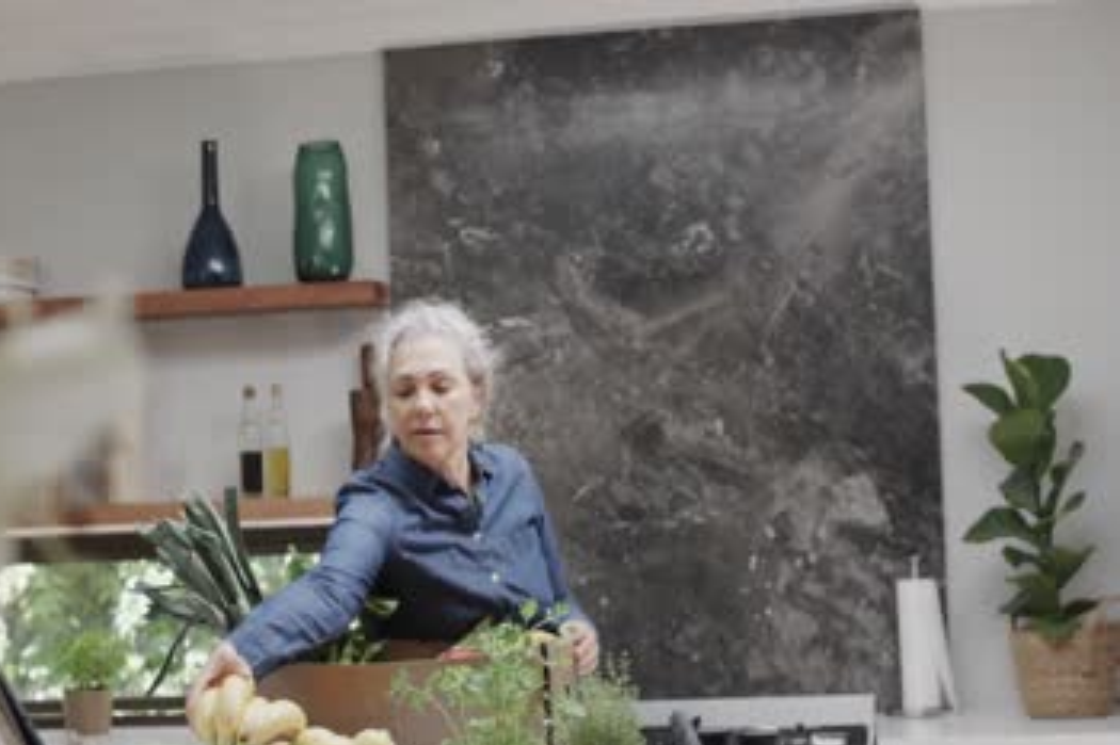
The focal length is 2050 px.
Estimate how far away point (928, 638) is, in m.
5.109
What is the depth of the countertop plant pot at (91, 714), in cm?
568.8
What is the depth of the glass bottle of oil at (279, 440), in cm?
556.2
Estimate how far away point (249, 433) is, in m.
5.586
